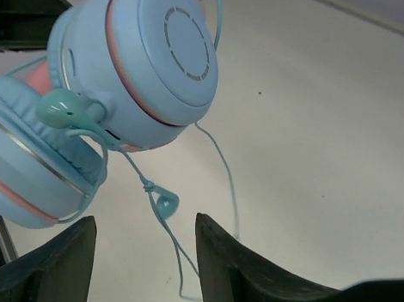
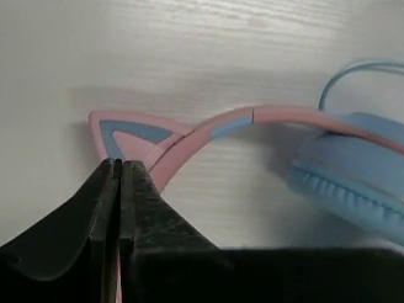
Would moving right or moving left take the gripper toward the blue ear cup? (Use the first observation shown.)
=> Left.
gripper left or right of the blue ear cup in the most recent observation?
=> Left.
